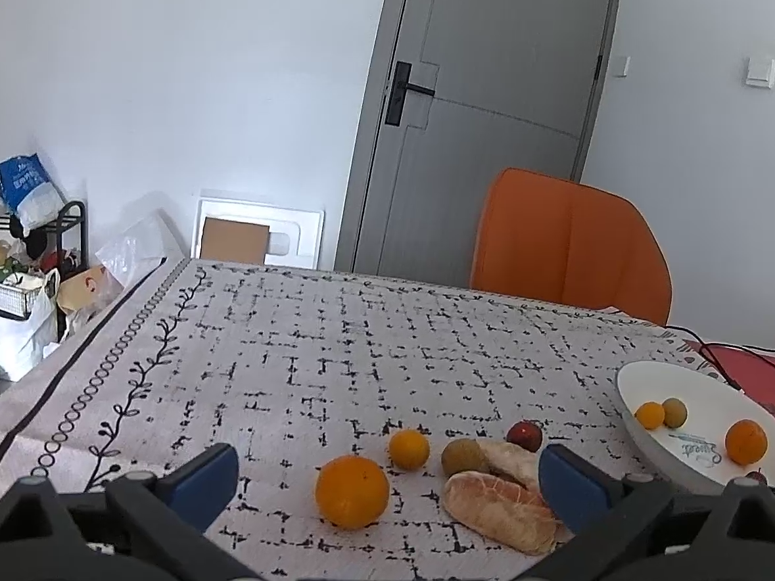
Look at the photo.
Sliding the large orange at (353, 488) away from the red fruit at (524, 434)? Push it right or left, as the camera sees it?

left

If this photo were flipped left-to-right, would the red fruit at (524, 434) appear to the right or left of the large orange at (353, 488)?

left

